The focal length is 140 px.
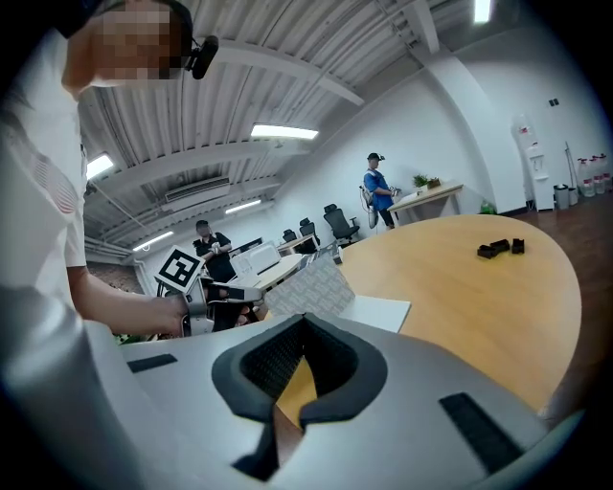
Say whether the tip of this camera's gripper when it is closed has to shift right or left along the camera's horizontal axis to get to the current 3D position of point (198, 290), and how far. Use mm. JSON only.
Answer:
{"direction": "left", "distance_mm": 160}

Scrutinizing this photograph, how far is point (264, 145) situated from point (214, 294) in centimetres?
316.5

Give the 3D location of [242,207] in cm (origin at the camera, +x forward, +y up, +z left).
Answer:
(431.3, 112.0, 196.7)

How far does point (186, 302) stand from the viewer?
0.17m

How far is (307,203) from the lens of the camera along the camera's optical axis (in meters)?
4.21

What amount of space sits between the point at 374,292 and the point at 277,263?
125.1 centimetres

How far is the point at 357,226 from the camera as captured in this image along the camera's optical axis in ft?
10.27

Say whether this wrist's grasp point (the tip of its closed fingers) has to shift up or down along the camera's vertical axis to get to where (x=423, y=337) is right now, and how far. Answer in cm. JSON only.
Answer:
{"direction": "down", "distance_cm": 10.4}

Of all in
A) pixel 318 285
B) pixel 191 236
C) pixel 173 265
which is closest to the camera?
pixel 173 265

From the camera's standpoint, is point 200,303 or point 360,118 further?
point 360,118

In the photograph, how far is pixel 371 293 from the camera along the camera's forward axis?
36.8 centimetres

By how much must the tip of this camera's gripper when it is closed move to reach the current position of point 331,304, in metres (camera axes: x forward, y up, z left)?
(0.242, -0.107, -0.076)

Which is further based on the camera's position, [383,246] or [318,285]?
[383,246]

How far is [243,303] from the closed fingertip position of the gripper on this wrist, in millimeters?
212

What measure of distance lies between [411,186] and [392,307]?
2.82 m

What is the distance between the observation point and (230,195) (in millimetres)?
3675

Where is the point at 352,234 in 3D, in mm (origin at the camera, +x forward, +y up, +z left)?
(3417, 182, -1176)

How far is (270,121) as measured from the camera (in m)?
2.10

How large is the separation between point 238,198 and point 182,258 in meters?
5.19

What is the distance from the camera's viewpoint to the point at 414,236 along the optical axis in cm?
57.9

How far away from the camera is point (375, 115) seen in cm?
197.4

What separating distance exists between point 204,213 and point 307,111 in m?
4.34

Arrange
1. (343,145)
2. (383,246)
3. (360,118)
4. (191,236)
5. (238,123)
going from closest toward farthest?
(383,246) < (238,123) < (360,118) < (343,145) < (191,236)

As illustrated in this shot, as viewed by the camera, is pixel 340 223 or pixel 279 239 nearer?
pixel 340 223

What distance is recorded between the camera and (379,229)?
2.97 meters

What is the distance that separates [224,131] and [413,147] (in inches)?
125.03

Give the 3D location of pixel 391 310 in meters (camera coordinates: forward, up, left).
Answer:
(0.268, -0.148, -0.187)
